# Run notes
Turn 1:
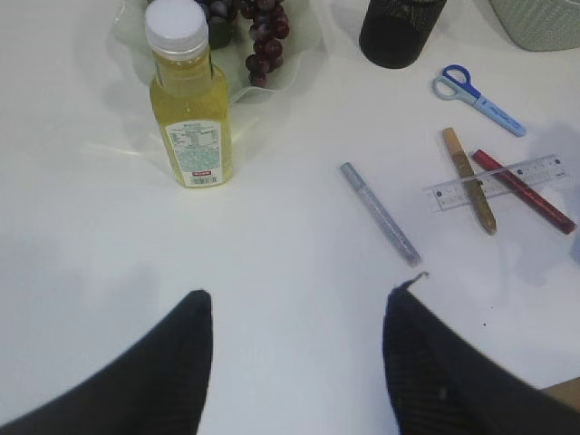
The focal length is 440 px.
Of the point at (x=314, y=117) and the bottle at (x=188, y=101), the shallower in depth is the bottle at (x=188, y=101).
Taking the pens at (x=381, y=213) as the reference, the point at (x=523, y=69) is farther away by 4 inches.
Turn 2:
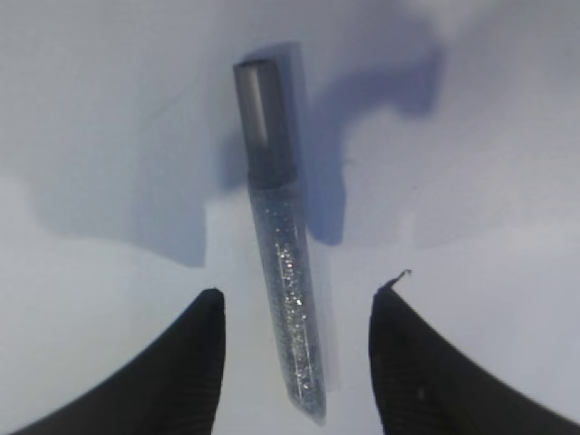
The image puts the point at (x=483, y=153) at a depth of 6 inches.
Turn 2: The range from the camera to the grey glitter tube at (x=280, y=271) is 5 inches.
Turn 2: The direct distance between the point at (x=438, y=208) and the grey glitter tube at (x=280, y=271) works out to 2 inches.
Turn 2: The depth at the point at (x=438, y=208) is 6 inches.
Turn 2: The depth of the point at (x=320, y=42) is 5 inches.
